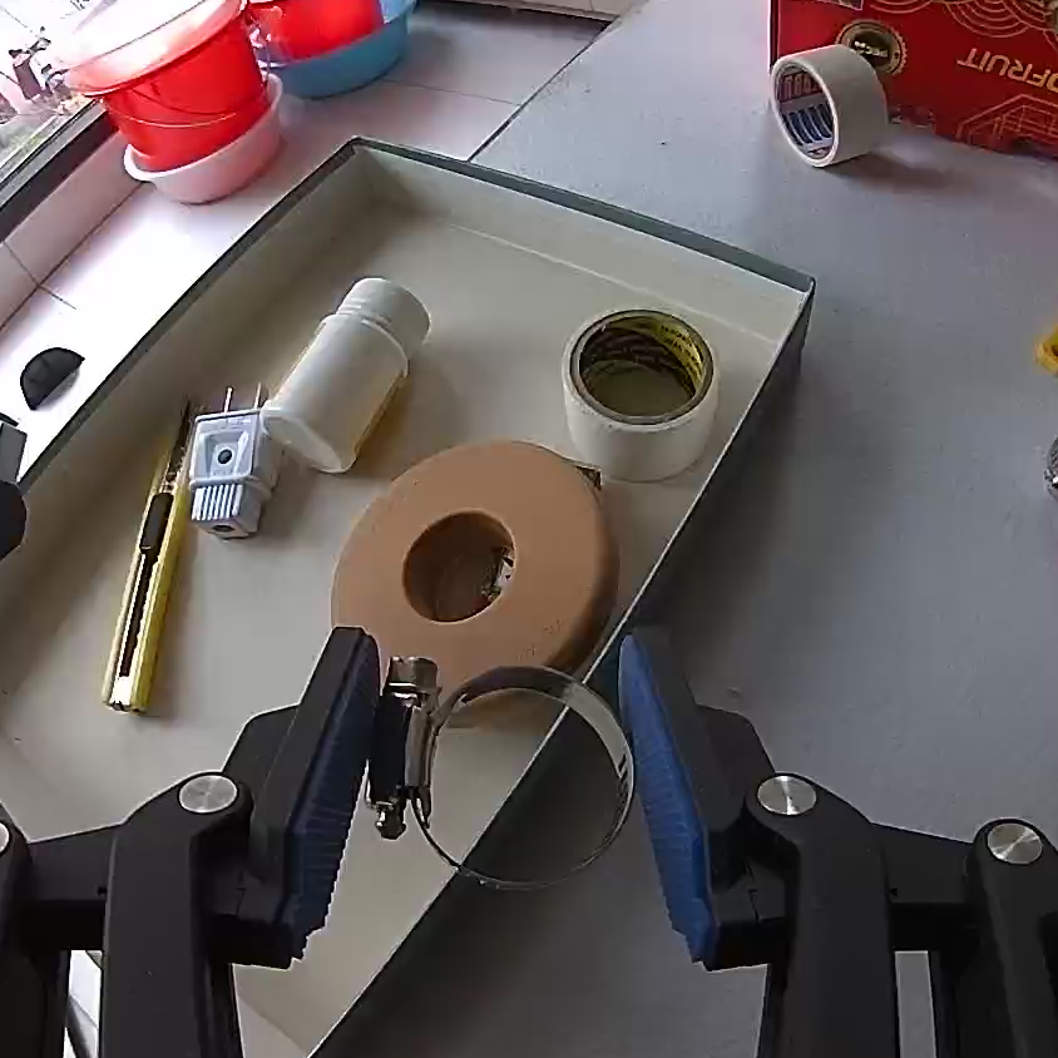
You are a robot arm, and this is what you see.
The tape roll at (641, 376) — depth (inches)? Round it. From where the picture was taken, the tape roll at (641, 376) is about 10in away.
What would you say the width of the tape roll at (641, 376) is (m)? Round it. The span of the tape roll at (641, 376) from edge to edge is 0.04m.
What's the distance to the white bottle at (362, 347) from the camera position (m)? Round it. The distance between the lens and the white bottle at (362, 347) is 0.25m.
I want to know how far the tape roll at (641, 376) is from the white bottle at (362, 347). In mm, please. A string stretched from the tape roll at (641, 376) to the white bottle at (362, 347) would measure 92mm.
